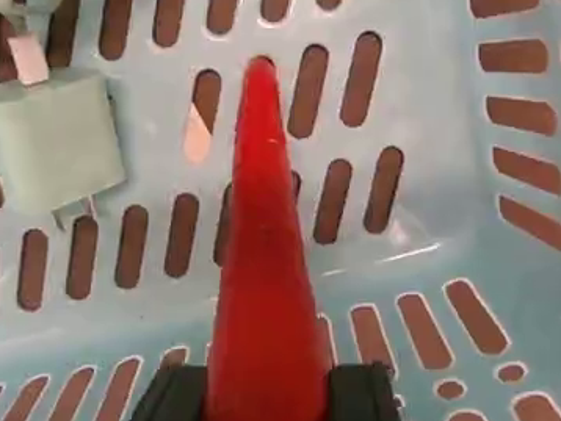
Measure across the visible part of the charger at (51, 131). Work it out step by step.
Physical size ~ 6.2 cm
Edge pixels: (20, 37), (75, 202)
Apparent size = sqrt((75 - 20)**2 + (202 - 37)**2) = 174 px
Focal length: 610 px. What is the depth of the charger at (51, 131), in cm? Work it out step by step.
Distance = focal length * physical size / apparent size = 610 * 6.2 / 174 = 21.7 cm
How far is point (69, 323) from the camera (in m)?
0.26
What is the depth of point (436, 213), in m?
0.26
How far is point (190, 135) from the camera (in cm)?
24.9
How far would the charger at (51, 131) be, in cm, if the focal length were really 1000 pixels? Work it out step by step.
Distance = focal length * physical size / apparent size = 1000 * 6.2 / 174 = 35.6 cm
